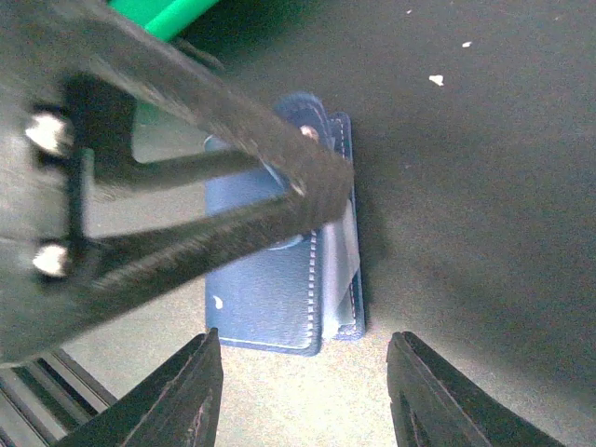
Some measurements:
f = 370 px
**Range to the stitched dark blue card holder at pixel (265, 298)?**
12.9 cm.

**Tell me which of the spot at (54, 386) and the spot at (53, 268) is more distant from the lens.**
The spot at (54, 386).

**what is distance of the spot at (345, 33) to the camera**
17.7 cm.

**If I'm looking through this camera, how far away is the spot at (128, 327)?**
22.3 cm.

